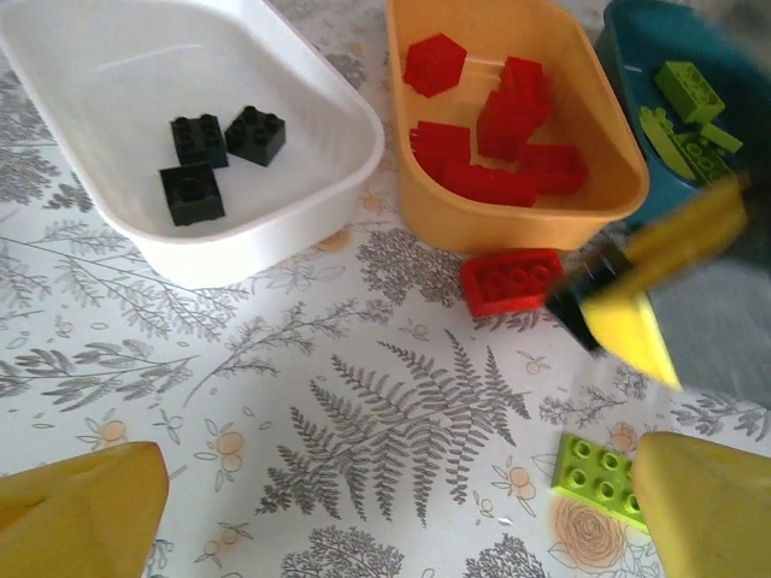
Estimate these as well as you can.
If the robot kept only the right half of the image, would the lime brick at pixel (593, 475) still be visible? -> yes
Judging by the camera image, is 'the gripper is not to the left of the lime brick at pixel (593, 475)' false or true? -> false
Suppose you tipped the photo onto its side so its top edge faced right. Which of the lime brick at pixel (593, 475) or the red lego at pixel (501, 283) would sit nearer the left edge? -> the lime brick
